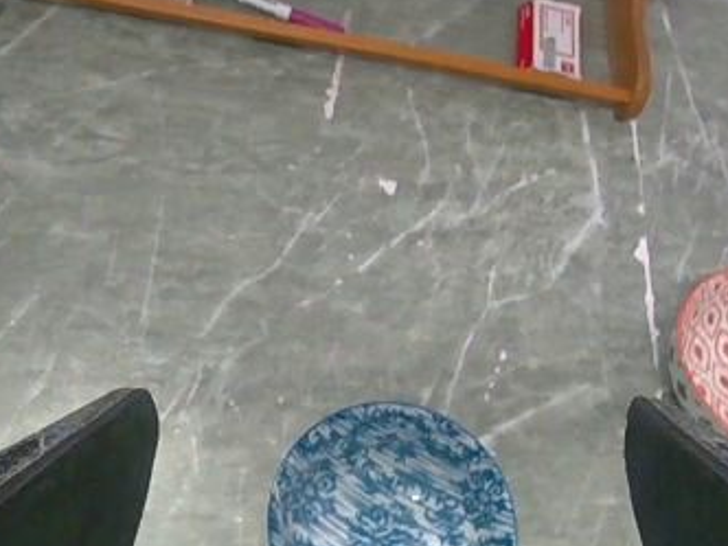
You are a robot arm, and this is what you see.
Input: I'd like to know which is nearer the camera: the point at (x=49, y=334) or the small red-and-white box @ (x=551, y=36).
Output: point at (x=49, y=334)
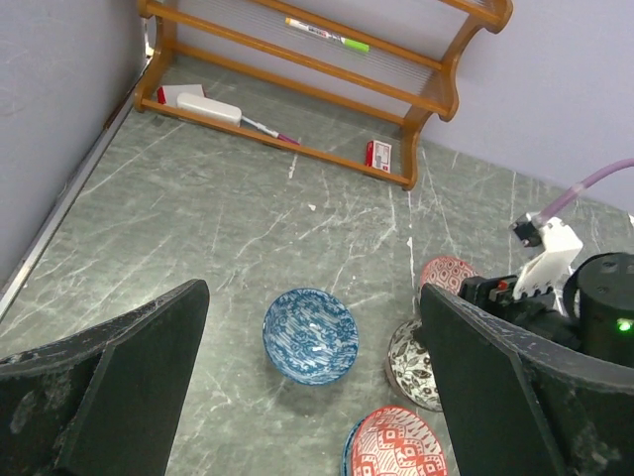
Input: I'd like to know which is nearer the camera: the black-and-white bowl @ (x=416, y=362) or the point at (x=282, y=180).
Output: black-and-white bowl @ (x=416, y=362)
